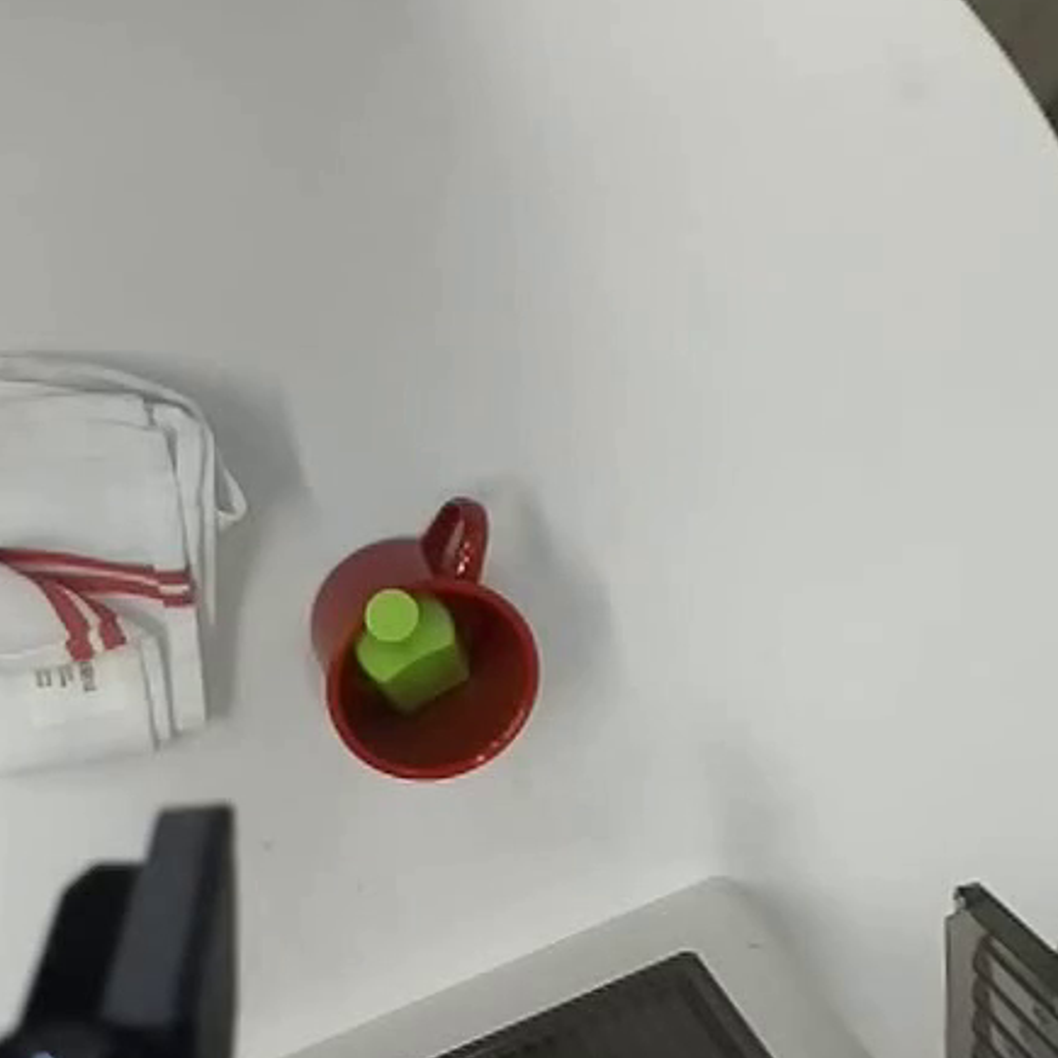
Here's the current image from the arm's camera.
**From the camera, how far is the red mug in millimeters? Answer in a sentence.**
Seen from the camera, the red mug lies at a depth of 823 millimeters.

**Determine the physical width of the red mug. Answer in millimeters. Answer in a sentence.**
In reality, the red mug is 92 millimeters wide.

